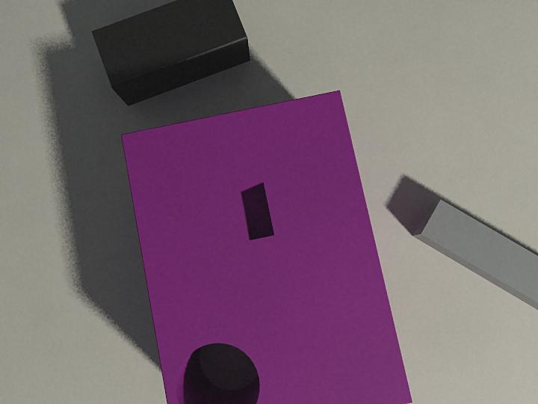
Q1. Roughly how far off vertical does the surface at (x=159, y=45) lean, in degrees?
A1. ~90 deg

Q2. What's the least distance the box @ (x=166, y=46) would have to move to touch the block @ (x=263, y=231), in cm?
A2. ~4cm

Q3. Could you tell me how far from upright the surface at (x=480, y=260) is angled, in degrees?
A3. ~90 deg

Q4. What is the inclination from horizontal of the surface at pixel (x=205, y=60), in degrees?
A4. ~90 deg

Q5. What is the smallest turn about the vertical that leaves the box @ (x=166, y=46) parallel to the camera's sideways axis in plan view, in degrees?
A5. ~21 deg

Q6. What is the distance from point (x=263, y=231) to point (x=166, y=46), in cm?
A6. ~13cm

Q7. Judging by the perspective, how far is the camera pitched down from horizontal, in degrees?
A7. ~83 deg

